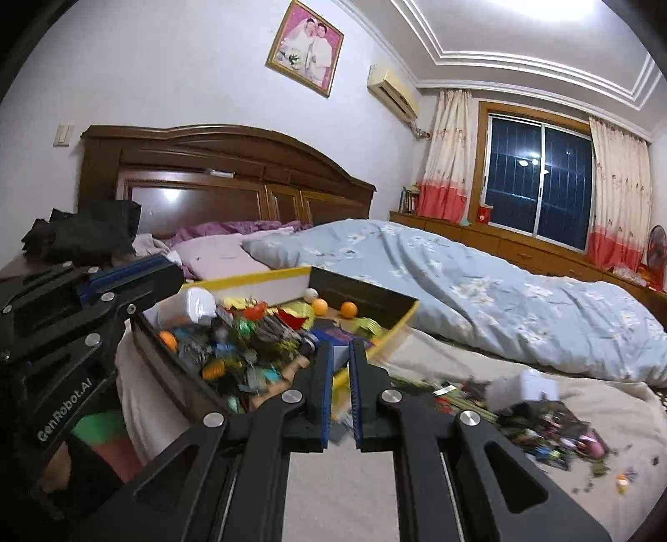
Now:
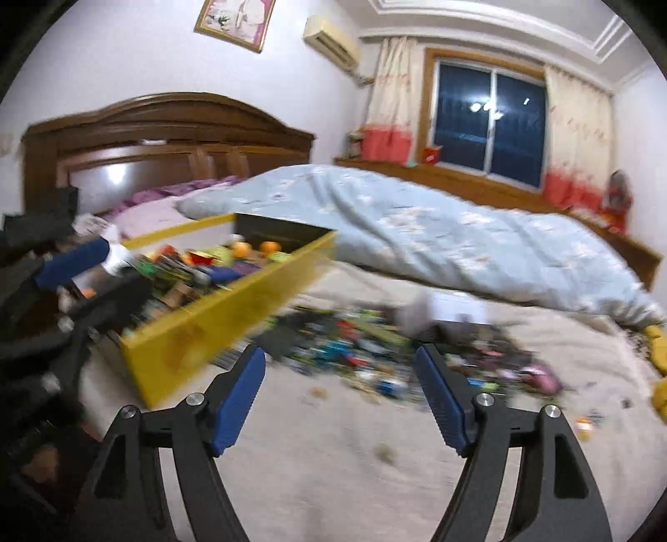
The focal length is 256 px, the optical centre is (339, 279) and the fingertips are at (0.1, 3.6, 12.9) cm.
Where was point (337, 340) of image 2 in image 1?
[438, 416]
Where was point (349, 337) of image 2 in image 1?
[449, 414]
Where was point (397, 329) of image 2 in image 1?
[483, 404]
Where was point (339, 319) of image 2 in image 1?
[437, 396]
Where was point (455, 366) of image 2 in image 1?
[530, 438]
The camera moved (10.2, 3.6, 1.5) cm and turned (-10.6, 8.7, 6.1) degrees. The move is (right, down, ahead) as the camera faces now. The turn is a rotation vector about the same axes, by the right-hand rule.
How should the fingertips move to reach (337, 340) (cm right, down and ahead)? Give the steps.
In image 1: (438, 416)
Lens distortion: too large to triangulate
Depth by eye ~ 31.4 cm
Right of the camera = (x - centre x) * depth / focal length = (337 - 339) * 31.4 / 256 = -0.2 cm
Down from the camera = (y - centre y) * depth / focal length = (340 - 279) * 31.4 / 256 = 7.5 cm
From the fingertips = (right, down, depth) - fingertips = (-0.2, 7.5, 31.4) - (0.1, 3.6, 12.9) = (-0.3, 3.9, 18.5) cm
Between the fingers? no
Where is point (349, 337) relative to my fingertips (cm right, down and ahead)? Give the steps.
In image 1: (449, 414)
Lens distortion: too large to triangulate
Depth by eye ~ 31.8 cm
Right of the camera ~ 1.3 cm
Down from the camera ~ 7.4 cm
From the fingertips = (right, down, depth) - fingertips = (1.3, 7.4, 31.8) - (0.1, 3.6, 12.9) = (1.2, 3.8, 18.9) cm
Between the fingers? no
